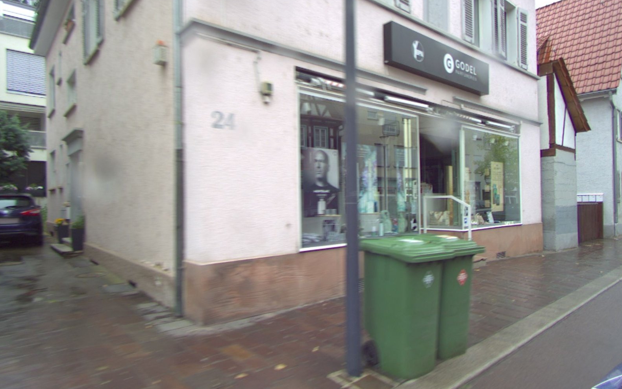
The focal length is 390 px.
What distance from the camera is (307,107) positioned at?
6.47 meters

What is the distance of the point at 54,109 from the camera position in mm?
12950

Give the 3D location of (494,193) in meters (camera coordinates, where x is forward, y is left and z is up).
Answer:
(9.97, -4.54, 0.01)

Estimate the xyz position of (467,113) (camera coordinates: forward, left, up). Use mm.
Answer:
(8493, -3314, 1644)

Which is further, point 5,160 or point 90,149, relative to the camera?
point 5,160

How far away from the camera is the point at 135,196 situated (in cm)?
629

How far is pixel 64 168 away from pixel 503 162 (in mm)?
12552

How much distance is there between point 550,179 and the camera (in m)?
11.5

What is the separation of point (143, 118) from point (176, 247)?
234 cm

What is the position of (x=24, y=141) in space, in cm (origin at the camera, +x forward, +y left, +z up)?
(2105, 1601, 286)

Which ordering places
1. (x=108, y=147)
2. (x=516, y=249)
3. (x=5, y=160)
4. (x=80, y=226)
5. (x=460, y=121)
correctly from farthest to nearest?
(x=5, y=160)
(x=516, y=249)
(x=80, y=226)
(x=460, y=121)
(x=108, y=147)

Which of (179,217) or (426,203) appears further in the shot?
(426,203)

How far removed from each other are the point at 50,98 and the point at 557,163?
56.0ft

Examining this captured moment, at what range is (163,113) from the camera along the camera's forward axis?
5.31 meters

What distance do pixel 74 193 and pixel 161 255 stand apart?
6912 millimetres

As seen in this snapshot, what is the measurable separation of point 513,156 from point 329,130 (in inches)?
190

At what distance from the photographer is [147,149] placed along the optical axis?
19.1 ft

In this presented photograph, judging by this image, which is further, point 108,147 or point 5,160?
point 5,160

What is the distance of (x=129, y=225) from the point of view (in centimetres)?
659

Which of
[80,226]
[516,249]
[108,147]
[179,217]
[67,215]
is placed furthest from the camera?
[67,215]

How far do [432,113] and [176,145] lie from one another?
16.1 feet

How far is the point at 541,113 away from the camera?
1165 centimetres

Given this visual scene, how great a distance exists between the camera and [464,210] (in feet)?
27.0
